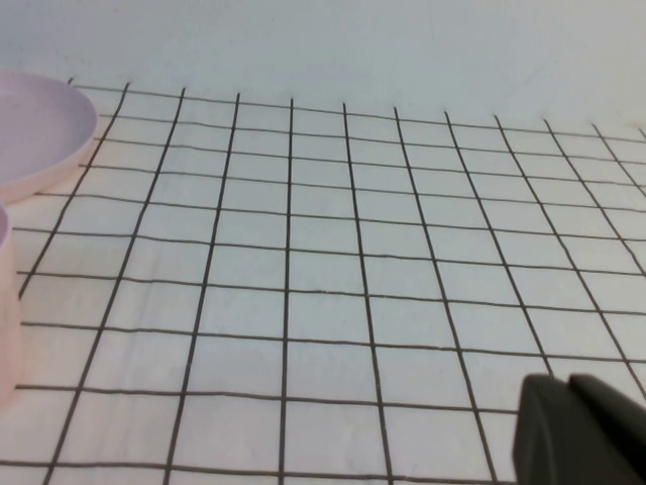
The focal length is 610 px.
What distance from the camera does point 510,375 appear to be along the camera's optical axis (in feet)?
1.134

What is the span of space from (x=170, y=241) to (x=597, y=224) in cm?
32.6

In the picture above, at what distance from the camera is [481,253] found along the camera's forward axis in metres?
0.432

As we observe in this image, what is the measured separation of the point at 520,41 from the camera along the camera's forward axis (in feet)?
1.844

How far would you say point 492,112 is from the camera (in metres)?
0.604

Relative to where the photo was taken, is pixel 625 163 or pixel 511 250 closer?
pixel 511 250

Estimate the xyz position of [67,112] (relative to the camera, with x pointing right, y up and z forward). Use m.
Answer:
(-0.193, 0.107, 0.480)

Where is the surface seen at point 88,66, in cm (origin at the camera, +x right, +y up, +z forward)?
(-20.2, 16.4, 54.9)

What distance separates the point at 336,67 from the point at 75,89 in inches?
8.98

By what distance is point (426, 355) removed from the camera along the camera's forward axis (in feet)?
1.140

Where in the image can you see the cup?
(5, 304)

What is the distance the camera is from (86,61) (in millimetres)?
547

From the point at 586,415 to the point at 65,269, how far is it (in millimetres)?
325

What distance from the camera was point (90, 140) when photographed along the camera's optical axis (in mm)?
444

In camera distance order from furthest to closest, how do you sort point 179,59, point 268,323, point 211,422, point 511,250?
point 179,59, point 511,250, point 268,323, point 211,422

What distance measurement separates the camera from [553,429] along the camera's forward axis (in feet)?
0.293

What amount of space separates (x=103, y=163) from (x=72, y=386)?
0.676ft

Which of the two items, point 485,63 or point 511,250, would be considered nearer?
point 511,250
